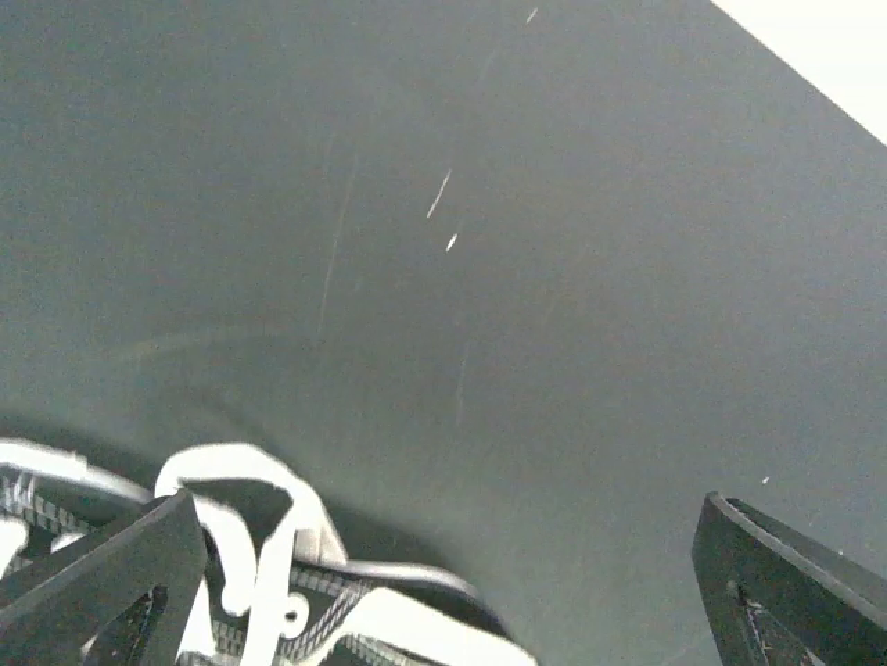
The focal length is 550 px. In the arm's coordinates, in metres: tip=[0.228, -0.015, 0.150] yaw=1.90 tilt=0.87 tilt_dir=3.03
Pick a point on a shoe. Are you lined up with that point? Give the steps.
Shoe: at (294, 602)
Where the gripper would land if lowered vertically: (290, 519)
Gap right in the image ≈ -0.003 m
Gap up in the image ≈ -0.025 m
Image right, in the arm's axes = (cos(yaw), sin(yaw)) = (cos(1.90), sin(1.90)) = (-0.323, 0.946)
Image up, in the arm's axes = (-sin(yaw), cos(yaw)) = (-0.946, -0.323)
Move = gap right × image right + gap up × image up = -0.003 × (-0.323, 0.946) + (-0.025) × (-0.946, -0.323) = (0.025, 0.005) m
Goal = tip + move = (0.228, -0.015) + (0.025, 0.005) = (0.253, -0.010) m
Distance to move = √(0.025² + 0.005²) = 0.025 m
Lined up (within 0.02 m)? 0.025 ≥ 0.02, so no
